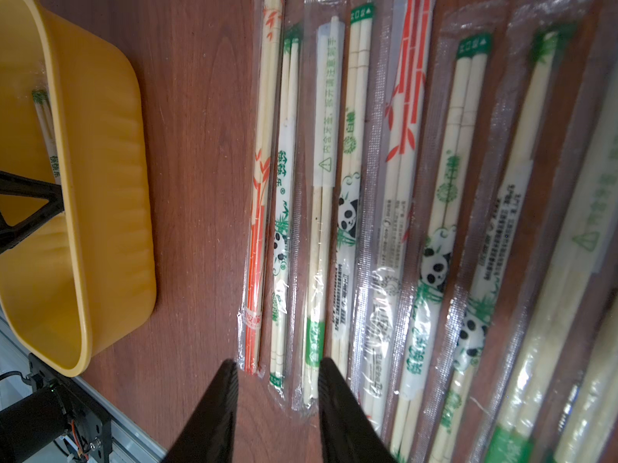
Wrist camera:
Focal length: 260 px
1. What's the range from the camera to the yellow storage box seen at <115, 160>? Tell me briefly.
I'd say 164 mm.
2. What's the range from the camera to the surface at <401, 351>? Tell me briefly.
I'd say 137 mm.
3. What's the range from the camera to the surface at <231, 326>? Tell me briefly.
I'd say 184 mm.
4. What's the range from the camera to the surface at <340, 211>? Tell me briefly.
I'd say 137 mm.
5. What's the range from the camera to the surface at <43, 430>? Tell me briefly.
I'd say 287 mm.
